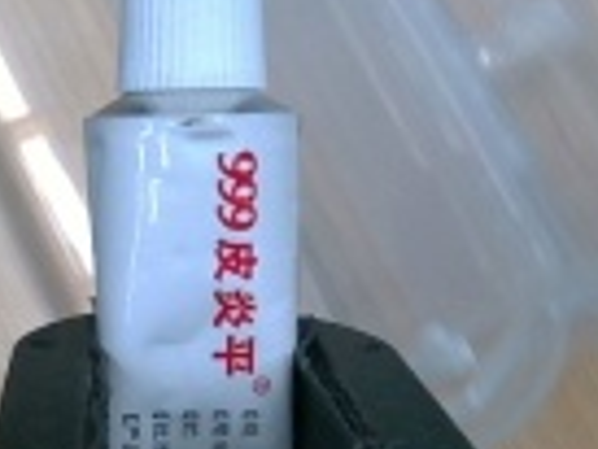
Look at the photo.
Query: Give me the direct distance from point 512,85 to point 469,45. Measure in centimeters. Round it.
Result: roughly 2 centimeters
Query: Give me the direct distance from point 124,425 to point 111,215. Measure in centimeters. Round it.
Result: roughly 2 centimeters
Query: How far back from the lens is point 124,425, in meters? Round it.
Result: Roughly 0.09 meters.
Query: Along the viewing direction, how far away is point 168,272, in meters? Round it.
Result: Approximately 0.09 meters.
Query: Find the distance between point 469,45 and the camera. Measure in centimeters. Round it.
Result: Somewhere near 36 centimeters.
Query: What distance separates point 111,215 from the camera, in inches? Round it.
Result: It's roughly 4 inches from the lens.
